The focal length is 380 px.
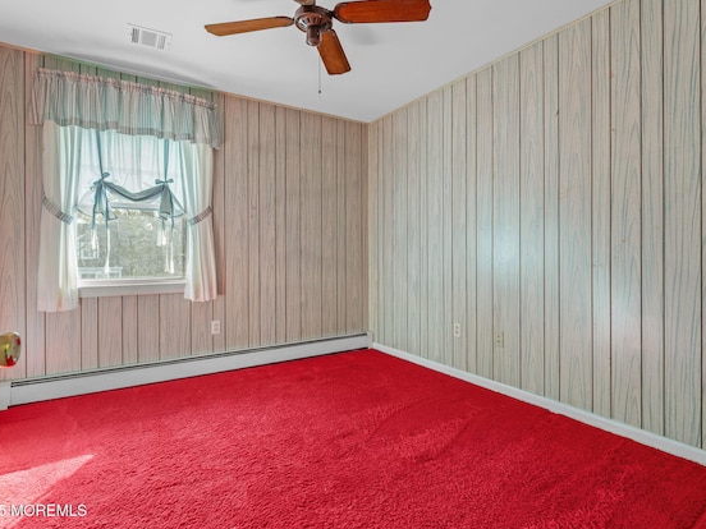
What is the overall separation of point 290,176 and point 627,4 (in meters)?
2.77

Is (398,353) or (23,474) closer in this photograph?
(23,474)

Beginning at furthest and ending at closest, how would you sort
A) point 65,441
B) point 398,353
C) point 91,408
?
1. point 398,353
2. point 91,408
3. point 65,441

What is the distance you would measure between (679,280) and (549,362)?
897mm

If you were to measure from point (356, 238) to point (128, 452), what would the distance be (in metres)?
2.73

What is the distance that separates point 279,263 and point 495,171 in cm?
210

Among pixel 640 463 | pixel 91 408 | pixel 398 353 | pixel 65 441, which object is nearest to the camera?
pixel 640 463

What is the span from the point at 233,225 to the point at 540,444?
2843 millimetres

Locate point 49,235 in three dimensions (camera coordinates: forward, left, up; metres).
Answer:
(2.70, 2.09, 0.20)

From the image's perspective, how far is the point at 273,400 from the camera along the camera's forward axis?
2.67 m

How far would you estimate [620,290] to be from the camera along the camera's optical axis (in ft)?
6.81

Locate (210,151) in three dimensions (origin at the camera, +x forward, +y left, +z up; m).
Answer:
(3.28, 1.21, 0.96)

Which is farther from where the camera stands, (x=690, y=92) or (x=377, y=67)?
(x=377, y=67)

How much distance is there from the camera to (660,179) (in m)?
1.91

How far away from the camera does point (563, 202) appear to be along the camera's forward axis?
7.72 ft

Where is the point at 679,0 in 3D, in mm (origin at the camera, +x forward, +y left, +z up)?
(1817, -1632, 1317)

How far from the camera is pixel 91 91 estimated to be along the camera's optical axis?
2843 millimetres

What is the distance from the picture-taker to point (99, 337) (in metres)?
2.92

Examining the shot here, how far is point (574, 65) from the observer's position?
226 centimetres

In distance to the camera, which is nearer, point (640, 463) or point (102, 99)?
point (640, 463)

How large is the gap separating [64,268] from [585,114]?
357cm

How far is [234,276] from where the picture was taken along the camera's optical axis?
346 centimetres

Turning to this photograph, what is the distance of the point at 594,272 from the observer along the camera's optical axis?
2.20 metres
